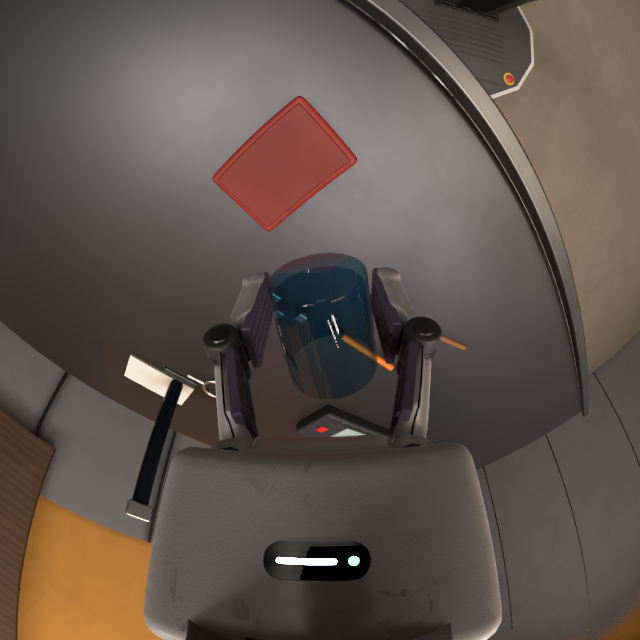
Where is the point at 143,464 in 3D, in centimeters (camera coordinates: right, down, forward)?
(-31.4, 25.7, 37.5)

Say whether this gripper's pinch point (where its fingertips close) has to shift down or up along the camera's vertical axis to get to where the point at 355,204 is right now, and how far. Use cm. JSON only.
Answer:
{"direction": "up", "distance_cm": 13.0}

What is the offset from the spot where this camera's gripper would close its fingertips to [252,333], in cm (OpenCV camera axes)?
(-2.8, 1.4, -2.8)

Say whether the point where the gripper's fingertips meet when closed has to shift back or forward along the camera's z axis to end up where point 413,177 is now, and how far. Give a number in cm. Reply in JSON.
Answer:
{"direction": "forward", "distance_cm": 14.8}

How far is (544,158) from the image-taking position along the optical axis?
2.860 feet

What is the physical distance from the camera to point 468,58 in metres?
0.501

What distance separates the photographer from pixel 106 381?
1.865 ft

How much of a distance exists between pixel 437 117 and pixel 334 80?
12.1cm

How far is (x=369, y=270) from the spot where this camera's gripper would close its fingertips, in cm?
25.1

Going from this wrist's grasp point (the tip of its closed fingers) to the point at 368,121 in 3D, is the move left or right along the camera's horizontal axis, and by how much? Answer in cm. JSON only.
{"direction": "right", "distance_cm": 5.2}

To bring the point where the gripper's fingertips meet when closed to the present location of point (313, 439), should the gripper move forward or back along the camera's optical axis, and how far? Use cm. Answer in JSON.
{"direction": "back", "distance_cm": 7.5}

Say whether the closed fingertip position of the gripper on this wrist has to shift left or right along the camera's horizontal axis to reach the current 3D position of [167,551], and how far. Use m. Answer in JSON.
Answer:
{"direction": "left", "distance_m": 0.031}

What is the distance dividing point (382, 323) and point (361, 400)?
1.632 feet

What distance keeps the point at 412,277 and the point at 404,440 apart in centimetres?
34.2

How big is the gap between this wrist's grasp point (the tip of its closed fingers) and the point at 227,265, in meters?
0.270

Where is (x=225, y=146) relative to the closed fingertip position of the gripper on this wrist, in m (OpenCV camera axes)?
(-0.108, -0.188, 0.122)

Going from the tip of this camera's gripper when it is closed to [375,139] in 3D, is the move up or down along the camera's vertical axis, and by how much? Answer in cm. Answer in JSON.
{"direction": "up", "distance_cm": 19.1}

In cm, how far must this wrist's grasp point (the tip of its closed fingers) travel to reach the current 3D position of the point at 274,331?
31.9

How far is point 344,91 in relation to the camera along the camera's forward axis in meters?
0.221

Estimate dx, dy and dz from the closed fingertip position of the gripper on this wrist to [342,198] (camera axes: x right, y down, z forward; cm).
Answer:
(2.6, -13.5, 16.9)
